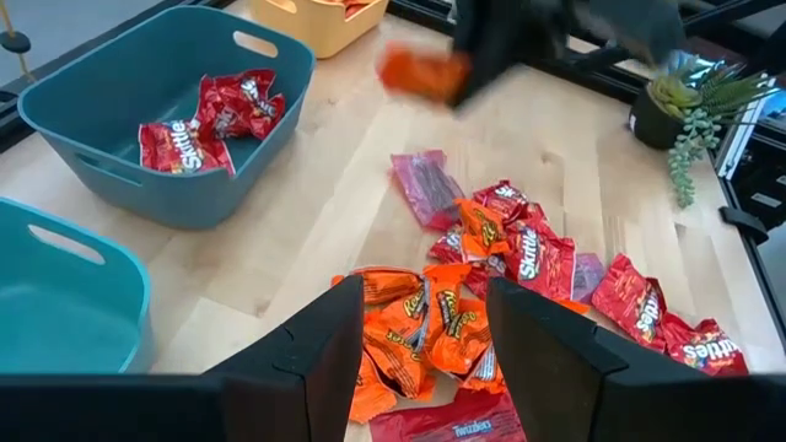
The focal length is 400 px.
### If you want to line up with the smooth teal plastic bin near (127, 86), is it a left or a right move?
Left.

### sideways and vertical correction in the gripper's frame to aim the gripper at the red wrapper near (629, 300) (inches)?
Right 8.0 inches / down 5.3 inches.

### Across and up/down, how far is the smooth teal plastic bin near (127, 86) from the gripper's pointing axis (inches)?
Left 9.5 inches / up 2.1 inches.

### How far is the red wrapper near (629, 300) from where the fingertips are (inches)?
Approximately 13.0 inches.

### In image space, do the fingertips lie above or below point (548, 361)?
Above.

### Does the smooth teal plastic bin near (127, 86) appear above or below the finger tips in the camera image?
Above.

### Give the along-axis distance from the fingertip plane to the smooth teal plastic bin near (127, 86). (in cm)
Approximately 25.9 centimeters.

